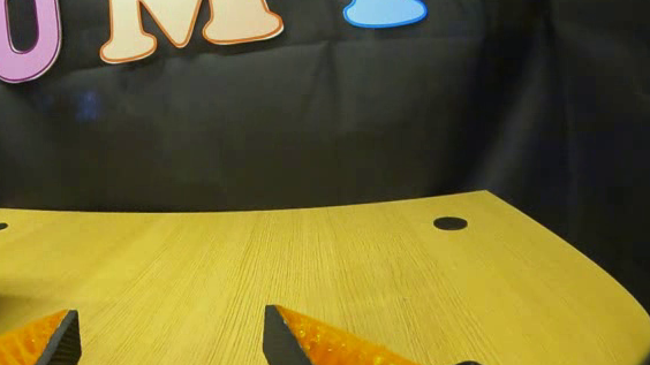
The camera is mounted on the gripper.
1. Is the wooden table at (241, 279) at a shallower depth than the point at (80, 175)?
yep
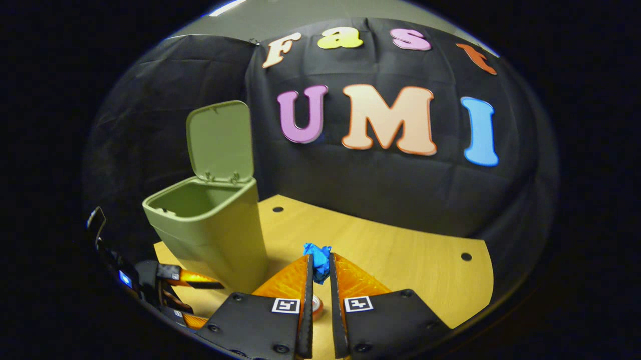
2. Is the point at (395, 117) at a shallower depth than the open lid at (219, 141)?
nope
